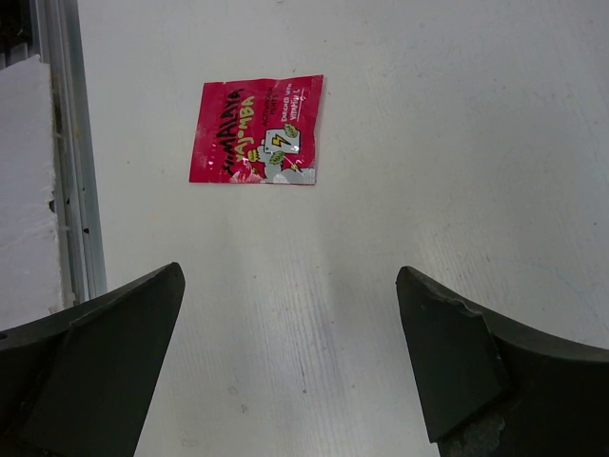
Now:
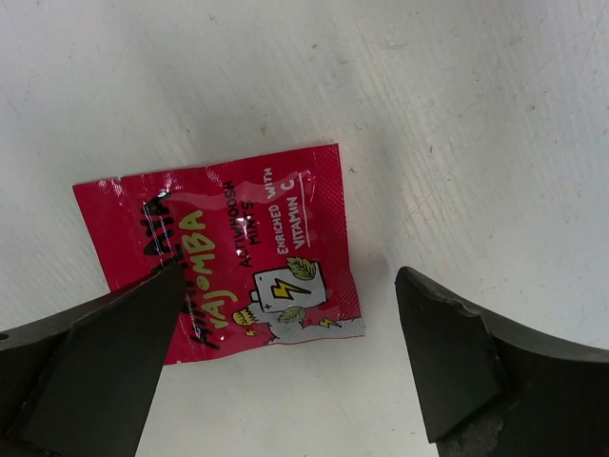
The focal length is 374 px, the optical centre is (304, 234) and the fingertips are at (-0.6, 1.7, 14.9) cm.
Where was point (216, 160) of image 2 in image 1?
[269, 78]
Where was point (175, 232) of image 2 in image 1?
[238, 107]
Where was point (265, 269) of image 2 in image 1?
[272, 128]
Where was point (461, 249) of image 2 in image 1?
[378, 142]
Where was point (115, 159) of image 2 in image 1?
[227, 74]
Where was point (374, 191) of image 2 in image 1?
[337, 105]
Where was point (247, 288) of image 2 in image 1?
[261, 136]
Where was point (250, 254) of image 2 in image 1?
[268, 119]
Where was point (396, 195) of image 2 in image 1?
[348, 108]
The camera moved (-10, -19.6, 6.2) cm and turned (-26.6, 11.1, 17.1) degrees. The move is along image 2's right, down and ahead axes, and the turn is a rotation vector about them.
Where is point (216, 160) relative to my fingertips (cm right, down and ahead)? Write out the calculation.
Same point in image 1: (269, 78)
Lens distortion: small
Corrected for the turn = (269, 78) rotated by (26.6, -11.1, -17.1) degrees = (61, -175)
Disparity in y = -175 - 160 = -335 px
Pixels from centre = -175 - 234 = -409 px
Depth = (focal length * move down - pixels from centre * move ahead) / disparity = (374 * (-19.6) - (-409) * 6.2) / (-335) = (-7330.4 - (-2535.8)) / (-335) = -4794.6 / (-335) = 14.3 cm
Right of the camera = (x - centre x) * depth / focal length = (216 - 304) * 14.3 / 374 = -3.4 cm
Down from the camera = (y - centre y) * depth / focal length = (160 - 234) * 14.3 / 374 = -2.8 cm
From the fingertips = (right, down, depth) - fingertips = (-3.4, -2.8, 14.3) - (-0.6, 1.7, 14.9) = (-2.8, -4.5, -0.6) cm
Between the fingers? no
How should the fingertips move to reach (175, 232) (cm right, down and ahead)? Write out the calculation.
Same point in image 1: (238, 107)
Lens distortion: small
Corrected for the turn = (238, 107) rotated by (26.6, -11.1, -17.1) degrees = (38, -110)
Disparity in y = -110 - 232 = -342 px
Pixels from centre = -110 - 234 = -344 px
Depth = (focal length * move down - pixels from centre * move ahead) / disparity = (374 * (-19.6) - (-344) * 6.2) / (-342) = (-7330.4 - (-2132.8)) / (-342) = -5197.6 / (-342) = 15.2 cm
Right of the camera = (x - centre x) * depth / focal length = (175 - 304) * 15.2 / 374 = -5.2 cm
Down from the camera = (y - centre y) * depth / focal length = (232 - 234) * 15.2 / 374 = -0.1 cm
From the fingertips = (right, down, depth) - fingertips = (-5.2, -0.1, 15.2) - (-0.6, 1.7, 14.9) = (-4.6, -1.8, 0.3) cm
Between the fingers? maybe
